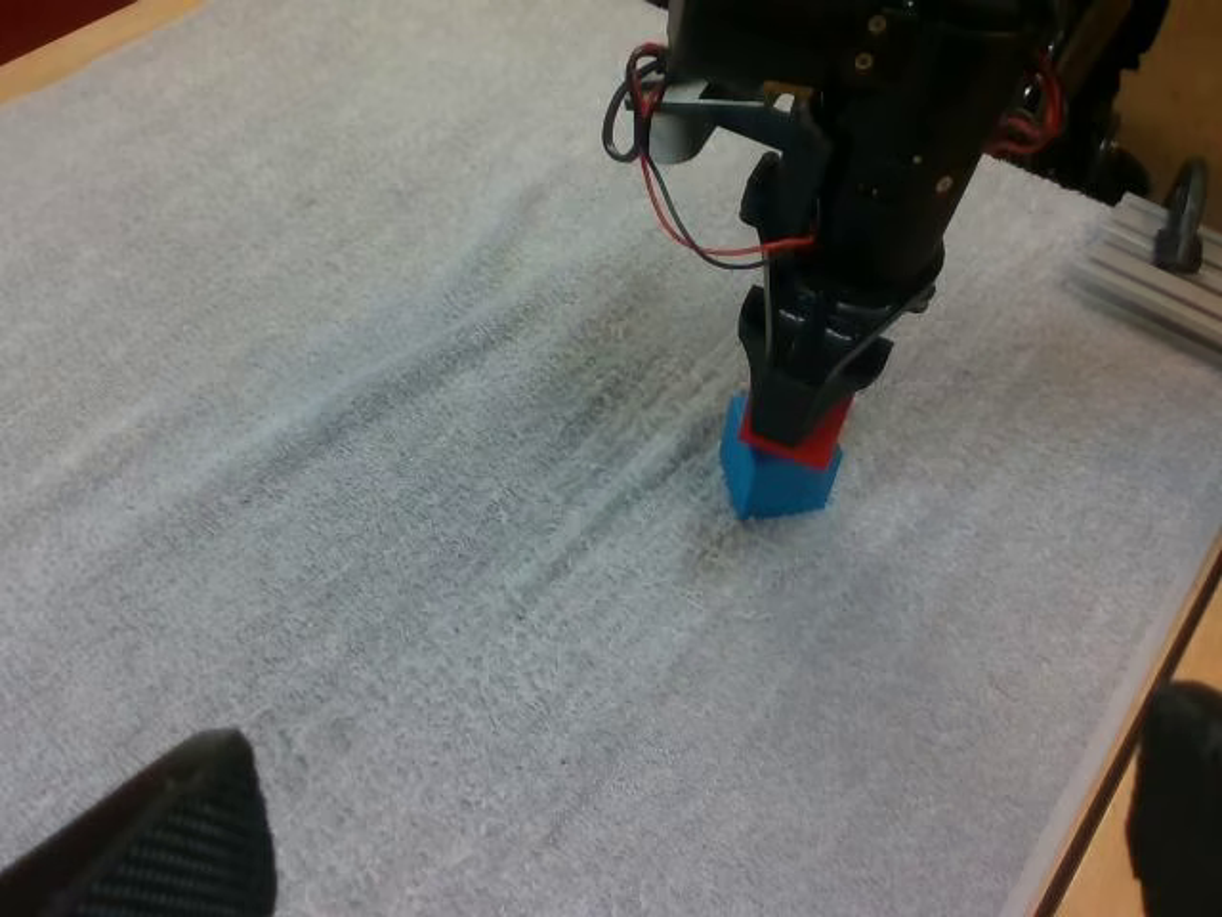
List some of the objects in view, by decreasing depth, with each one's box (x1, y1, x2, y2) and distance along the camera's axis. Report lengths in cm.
1. gray towel: [0, 0, 1222, 917]; 52.7 cm
2. blue cube: [720, 394, 842, 520]; 48.9 cm

